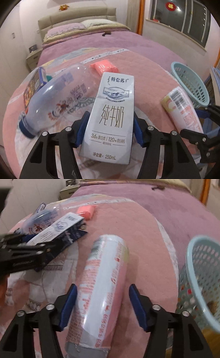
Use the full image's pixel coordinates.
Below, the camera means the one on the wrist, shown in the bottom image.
what is distance of the pink-and-white labelled bottle located at [102, 287] to the camera
Answer in cm.
10.3 cm

Let me check the distance from the point at [149, 197] to the pink-and-white labelled bottle located at [102, 287]. Answer in cm.
97.3 cm

Tell me the distance from the viewpoint to the point at [41, 204]. Answer in cm.
22.0 cm

